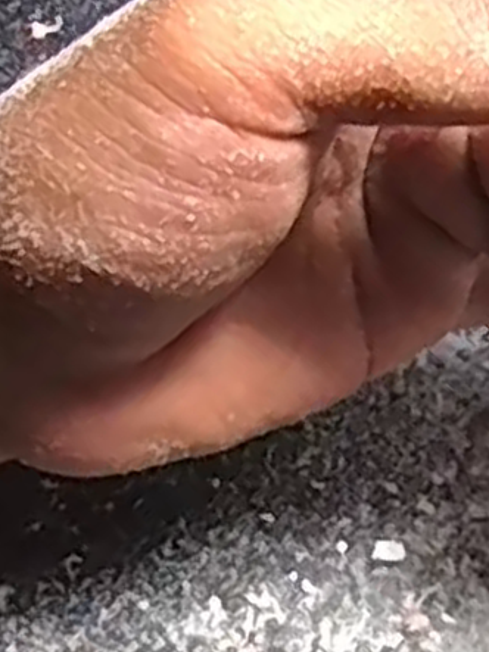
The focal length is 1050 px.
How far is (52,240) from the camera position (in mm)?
136

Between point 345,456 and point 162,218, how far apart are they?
0.116 metres

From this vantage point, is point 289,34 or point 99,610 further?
point 99,610

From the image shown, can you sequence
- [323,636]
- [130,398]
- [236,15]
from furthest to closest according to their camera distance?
[323,636] → [130,398] → [236,15]

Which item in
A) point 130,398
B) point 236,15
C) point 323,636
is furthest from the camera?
point 323,636

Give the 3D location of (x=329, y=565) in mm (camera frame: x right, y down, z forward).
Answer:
(17, 48, 224)

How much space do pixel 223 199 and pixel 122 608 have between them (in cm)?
12.0

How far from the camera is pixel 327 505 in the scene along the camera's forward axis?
23.0cm

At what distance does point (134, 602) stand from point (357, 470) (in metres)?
0.054

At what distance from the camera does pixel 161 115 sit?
0.125 meters

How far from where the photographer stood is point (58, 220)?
0.440 feet

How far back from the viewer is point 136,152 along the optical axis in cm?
12.7

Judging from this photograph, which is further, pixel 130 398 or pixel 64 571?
pixel 64 571

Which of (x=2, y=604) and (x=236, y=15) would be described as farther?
(x=2, y=604)

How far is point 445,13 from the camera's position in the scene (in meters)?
0.124

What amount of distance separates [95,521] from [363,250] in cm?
9.2

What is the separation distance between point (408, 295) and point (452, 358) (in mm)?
62

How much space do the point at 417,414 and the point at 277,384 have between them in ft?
0.222

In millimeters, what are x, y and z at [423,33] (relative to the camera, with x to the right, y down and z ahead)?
(22, -35, 124)

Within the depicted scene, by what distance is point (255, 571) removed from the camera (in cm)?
22.5

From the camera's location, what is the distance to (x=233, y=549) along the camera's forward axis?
228 millimetres

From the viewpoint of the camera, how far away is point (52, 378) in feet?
0.524

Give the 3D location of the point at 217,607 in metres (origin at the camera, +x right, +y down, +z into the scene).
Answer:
(-0.005, 0.056, 0.223)
